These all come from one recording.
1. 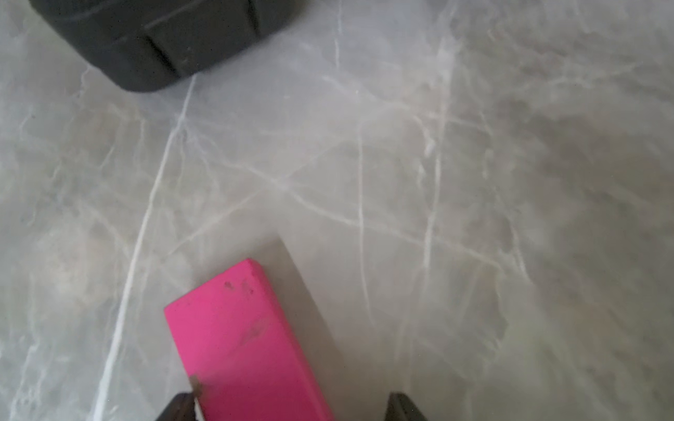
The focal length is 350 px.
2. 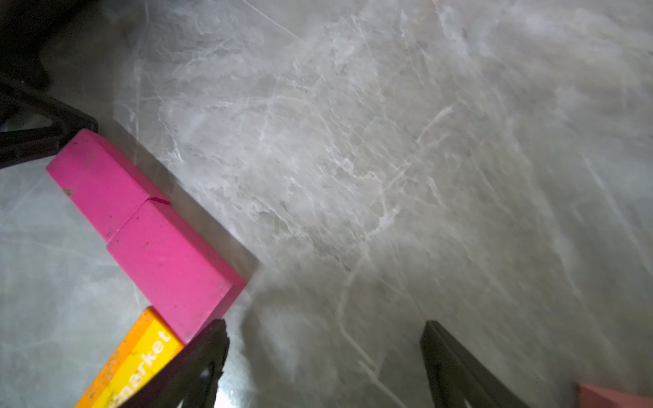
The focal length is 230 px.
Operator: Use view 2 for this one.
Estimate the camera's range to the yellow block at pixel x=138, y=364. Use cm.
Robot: ~9.4 centimeters
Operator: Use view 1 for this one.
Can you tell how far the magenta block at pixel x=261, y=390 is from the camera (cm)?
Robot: ~8.8 centimeters
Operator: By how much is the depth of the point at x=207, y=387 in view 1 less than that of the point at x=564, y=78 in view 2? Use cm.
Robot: 3.3 centimeters
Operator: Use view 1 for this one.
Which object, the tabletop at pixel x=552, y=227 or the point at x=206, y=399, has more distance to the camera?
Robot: The tabletop at pixel x=552, y=227
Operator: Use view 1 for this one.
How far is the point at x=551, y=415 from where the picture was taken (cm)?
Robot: ~10.3 centimeters
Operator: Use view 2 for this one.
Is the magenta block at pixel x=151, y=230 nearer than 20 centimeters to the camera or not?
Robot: Yes
